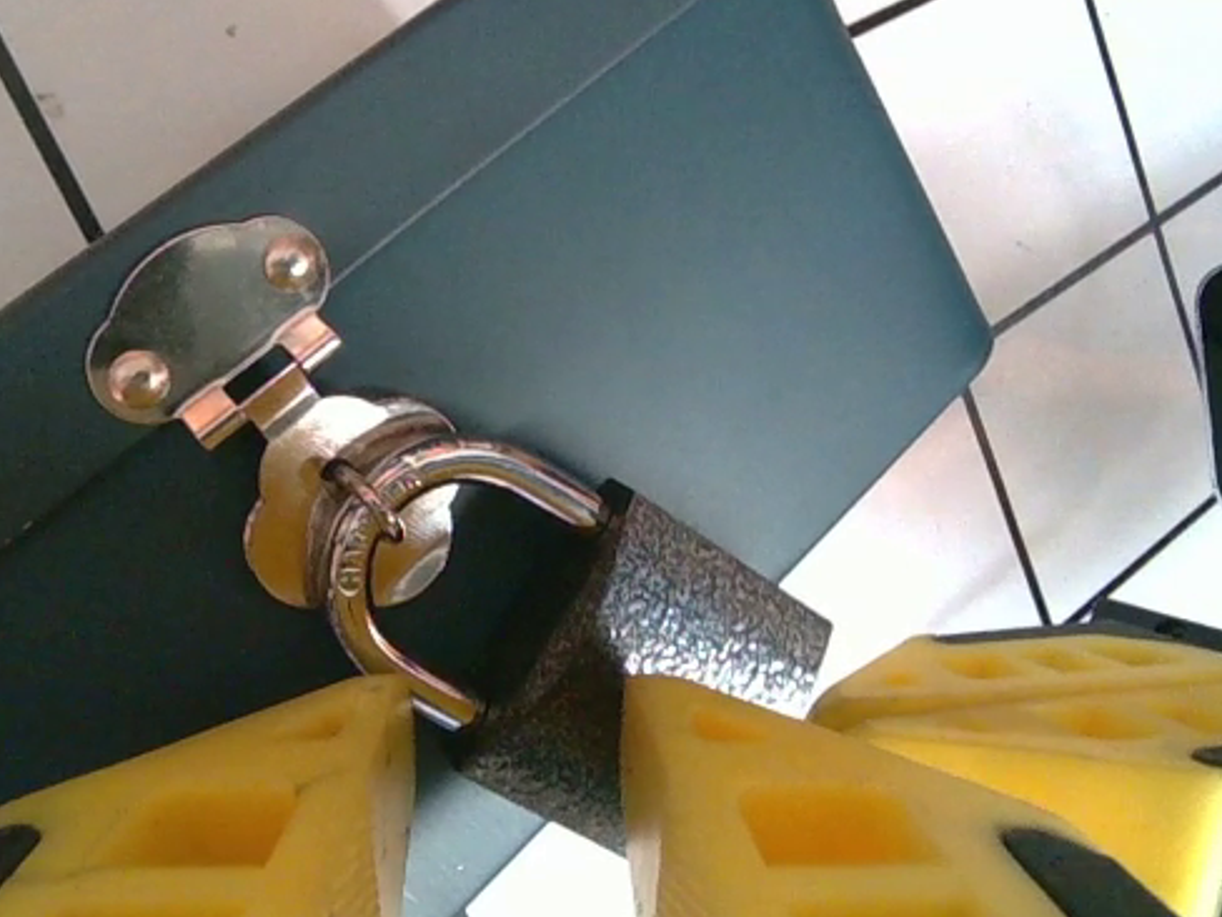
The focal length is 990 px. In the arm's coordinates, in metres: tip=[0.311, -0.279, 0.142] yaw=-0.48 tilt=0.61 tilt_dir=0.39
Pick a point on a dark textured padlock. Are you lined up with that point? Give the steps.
Dark textured padlock: pixel (659, 602)
Going straight down, the gripper lands at: (516, 724)
Error right in the picture ≈ 0.014 m
Error up in the picture ≈ 0.012 m
Picture right, in the arm's axes = (cos(yaw), sin(yaw)) = (cos(-0.48), sin(-0.48)) = (0.887, -0.462)
Picture up, in the arm's axes = (-sin(yaw), cos(yaw)) = (0.462, 0.887)
Move = error right × picture right + error up × picture up = 0.014 × (0.887, -0.462) + 0.012 × (0.462, 0.887) = (0.018, 0.004) m
New position = tip + move = (0.311, -0.279) + (0.018, 0.004) = (0.329, -0.275) m
Distance to move = √(0.018² + 0.004²) = 0.018 m
Lined up (within 0.02 m)? 0.018 < 0.02, so yes
